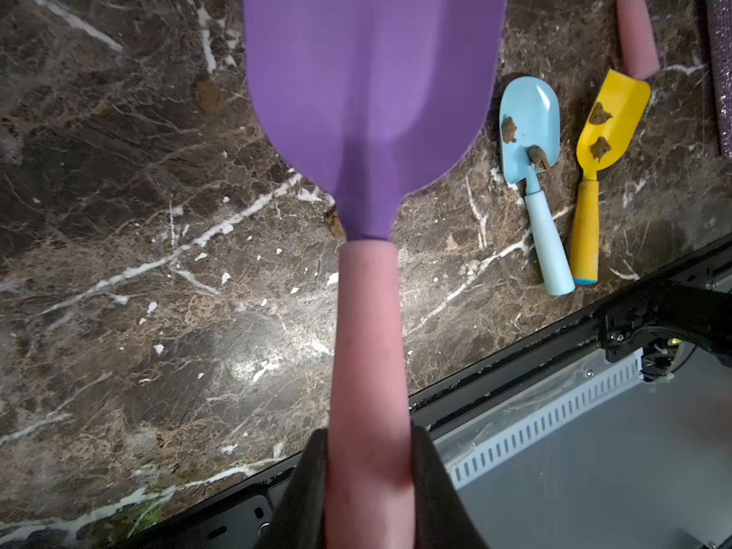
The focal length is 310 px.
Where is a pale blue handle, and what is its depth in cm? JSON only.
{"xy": [548, 243], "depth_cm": 30.9}
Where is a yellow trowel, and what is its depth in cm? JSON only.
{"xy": [624, 94], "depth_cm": 32.0}
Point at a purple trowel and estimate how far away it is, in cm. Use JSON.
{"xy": [371, 77], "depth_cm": 9.1}
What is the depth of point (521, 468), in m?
0.37
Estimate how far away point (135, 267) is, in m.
0.22
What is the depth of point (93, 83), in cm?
20.1
